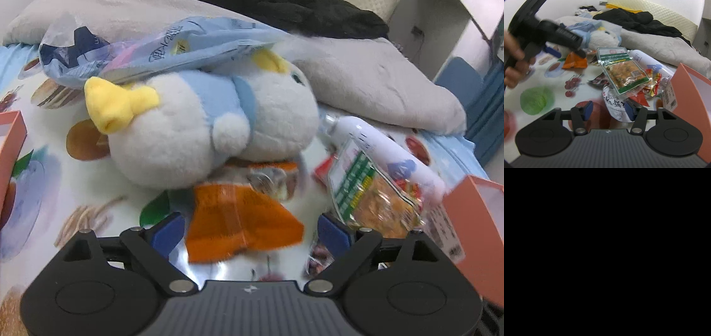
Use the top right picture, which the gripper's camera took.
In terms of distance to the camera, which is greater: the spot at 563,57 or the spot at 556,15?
the spot at 556,15
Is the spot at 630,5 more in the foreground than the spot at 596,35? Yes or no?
no
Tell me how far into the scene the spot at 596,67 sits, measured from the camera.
about 32.2 centimetres
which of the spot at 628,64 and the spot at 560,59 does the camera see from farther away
the spot at 560,59
